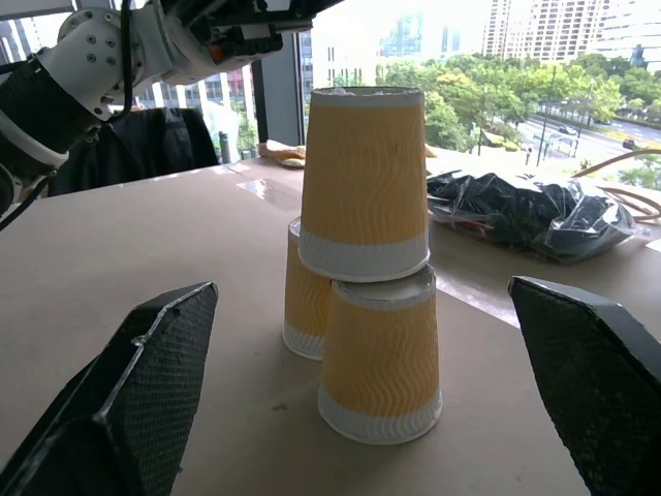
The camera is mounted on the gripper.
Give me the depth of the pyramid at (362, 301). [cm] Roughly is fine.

19

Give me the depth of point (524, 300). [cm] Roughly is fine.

9

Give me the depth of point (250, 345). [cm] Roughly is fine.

29

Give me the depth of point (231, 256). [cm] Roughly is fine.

42

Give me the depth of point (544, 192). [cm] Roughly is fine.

38

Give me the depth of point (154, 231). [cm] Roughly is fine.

48

